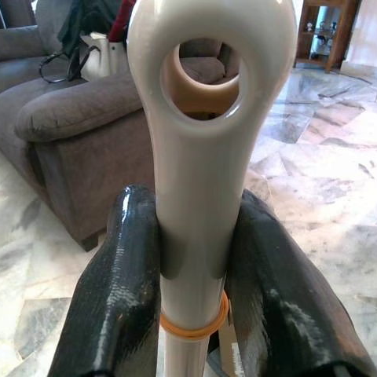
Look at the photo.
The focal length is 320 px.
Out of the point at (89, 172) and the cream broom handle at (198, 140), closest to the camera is the cream broom handle at (198, 140).
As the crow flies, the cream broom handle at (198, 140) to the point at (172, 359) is 9.7 cm.
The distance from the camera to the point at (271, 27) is 7.4 cm.
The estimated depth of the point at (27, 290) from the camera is 97.7 cm.
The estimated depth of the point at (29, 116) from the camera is 80.4 cm.
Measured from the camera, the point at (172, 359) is 12.3 cm away.
